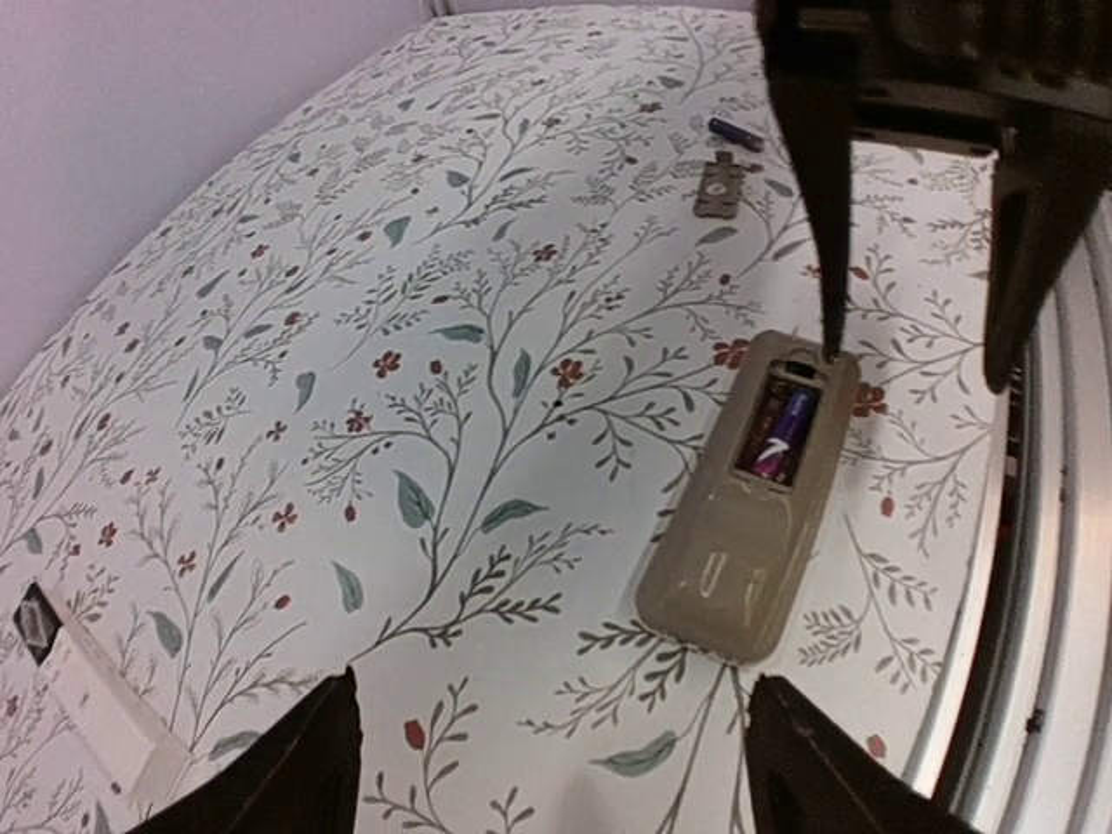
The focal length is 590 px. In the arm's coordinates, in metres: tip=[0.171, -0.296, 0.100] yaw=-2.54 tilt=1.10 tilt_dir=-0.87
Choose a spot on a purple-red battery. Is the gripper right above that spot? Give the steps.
Purple-red battery: at (777, 459)
Where the gripper would land: (612, 747)
Error right in the picture ≈ 0.064 m
Error up in the picture ≈ 0.088 m
Picture right, in the arm's axes = (cos(yaw), sin(yaw)) = (cos(-2.54), sin(-2.54)) = (-0.824, -0.566)
Picture up, in the arm's axes = (-sin(yaw), cos(yaw)) = (0.566, -0.824)
Move = error right · picture right + error up · picture up = 0.064 · (-0.824, -0.566) + 0.088 · (0.566, -0.824) = (-0.003, -0.109) m
Goal = tip + move = (0.171, -0.296) + (-0.003, -0.109) = (0.168, -0.405) m
Distance to move = √((-0.003)² + (-0.109)²) = 0.109 m
Lined up (within 0.02 m)? 0.109 ≥ 0.02, so no
